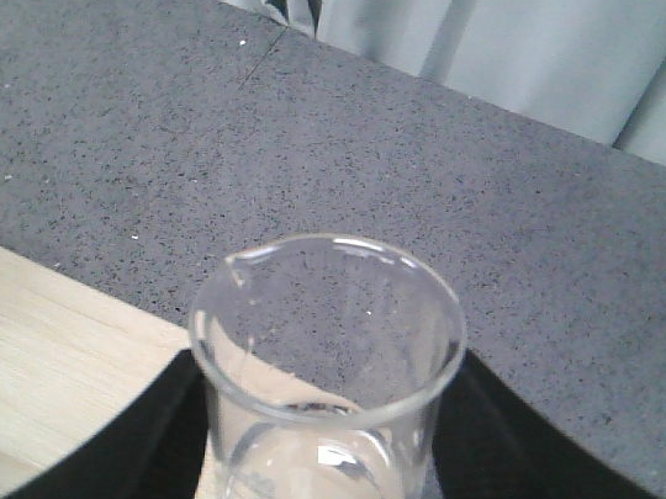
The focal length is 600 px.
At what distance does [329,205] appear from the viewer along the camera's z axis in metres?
0.45

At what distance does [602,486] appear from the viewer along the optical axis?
7.3 centimetres

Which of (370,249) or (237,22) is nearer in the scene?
(370,249)

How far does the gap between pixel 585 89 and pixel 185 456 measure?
0.50 m

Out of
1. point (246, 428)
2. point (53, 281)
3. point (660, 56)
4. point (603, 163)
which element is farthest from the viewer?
point (603, 163)

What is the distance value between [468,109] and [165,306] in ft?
1.06

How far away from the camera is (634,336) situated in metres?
0.42

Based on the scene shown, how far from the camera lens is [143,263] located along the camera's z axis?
389 mm

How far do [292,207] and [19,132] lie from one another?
205mm

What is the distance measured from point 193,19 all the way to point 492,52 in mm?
272

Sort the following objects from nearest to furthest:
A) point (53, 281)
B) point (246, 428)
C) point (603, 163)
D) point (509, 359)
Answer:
point (246, 428)
point (53, 281)
point (509, 359)
point (603, 163)

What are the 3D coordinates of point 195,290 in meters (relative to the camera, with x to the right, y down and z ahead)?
(-0.087, 0.026, 0.384)

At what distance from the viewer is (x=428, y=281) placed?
0.738ft

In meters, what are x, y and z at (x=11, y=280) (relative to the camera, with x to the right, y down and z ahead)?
(-0.183, 0.017, 0.347)

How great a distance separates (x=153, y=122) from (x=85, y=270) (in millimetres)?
142

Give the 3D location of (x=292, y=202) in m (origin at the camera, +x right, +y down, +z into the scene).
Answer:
(-0.029, -0.034, 0.442)

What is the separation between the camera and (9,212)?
0.40 metres

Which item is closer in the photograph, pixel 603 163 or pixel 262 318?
pixel 262 318

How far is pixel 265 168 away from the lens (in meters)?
0.46

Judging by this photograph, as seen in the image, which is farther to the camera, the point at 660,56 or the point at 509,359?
the point at 660,56

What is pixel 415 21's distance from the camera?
535mm

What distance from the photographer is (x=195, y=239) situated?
0.41 meters

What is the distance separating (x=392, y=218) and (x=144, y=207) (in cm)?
17.8
